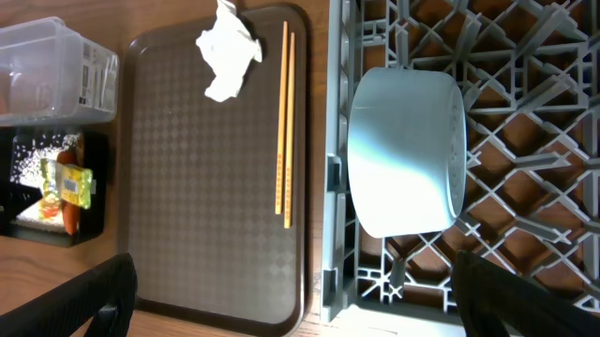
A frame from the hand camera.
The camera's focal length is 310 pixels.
(1) In the left-right direction, how far is the white bowl at column 407, row 134 from the fingers?
A: right by 2.3 in
B: left by 2.3 in
Solution: A: right by 2.3 in
(2) In the left-right direction, how far is the tissue at column 226, row 43 from the fingers?
A: left by 3.7 in
B: right by 3.7 in
Solution: A: left by 3.7 in
(3) How much should the hand move up or down, in its own frame, to line up with the tissue at column 226, row 43?
A: down by 2.1 in
B: up by 2.1 in
Solution: B: up by 2.1 in
(4) find the forward offset of the white bowl at column 407, row 134 from the fingertips along the tool axis
A: 3.2 in
B: 1.9 in
Solution: A: 3.2 in
(5) What's the approach distance from the fingertips to the tissue at column 226, row 43?
A: 5.9 in
B: 9.0 in
C: 13.7 in
Solution: C: 13.7 in
